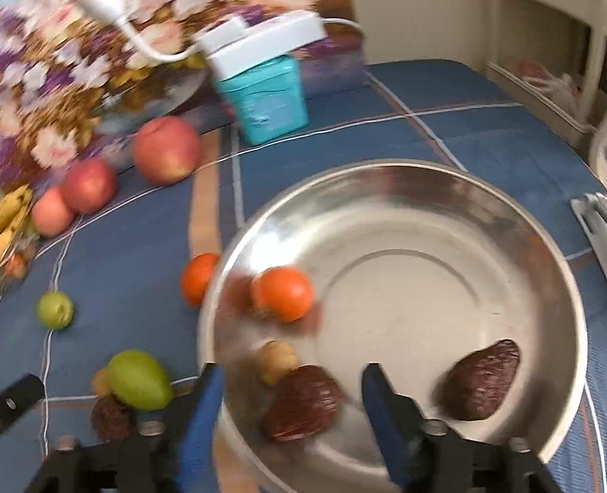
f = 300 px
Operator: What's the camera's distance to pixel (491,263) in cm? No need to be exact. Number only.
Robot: 18
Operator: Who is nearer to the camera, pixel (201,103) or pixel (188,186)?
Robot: pixel (188,186)
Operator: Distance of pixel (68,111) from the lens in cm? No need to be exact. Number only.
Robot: 28
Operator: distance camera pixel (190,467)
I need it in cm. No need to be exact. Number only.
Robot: 6
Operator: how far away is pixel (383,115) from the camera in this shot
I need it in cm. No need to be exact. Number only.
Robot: 31
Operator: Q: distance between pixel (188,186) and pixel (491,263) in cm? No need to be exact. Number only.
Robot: 28
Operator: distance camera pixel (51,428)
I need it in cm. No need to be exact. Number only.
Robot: 16
